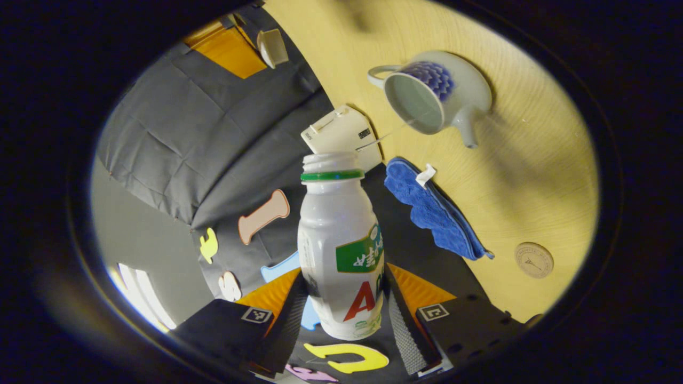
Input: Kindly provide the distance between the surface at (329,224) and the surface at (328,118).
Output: 40.5 centimeters
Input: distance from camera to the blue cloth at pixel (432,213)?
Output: 36.0 centimeters
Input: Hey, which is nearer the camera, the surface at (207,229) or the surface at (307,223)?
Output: the surface at (307,223)
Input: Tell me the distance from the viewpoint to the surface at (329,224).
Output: 8.9 centimeters
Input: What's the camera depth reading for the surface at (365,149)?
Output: 45.3 centimeters
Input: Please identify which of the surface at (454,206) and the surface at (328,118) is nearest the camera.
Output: the surface at (454,206)
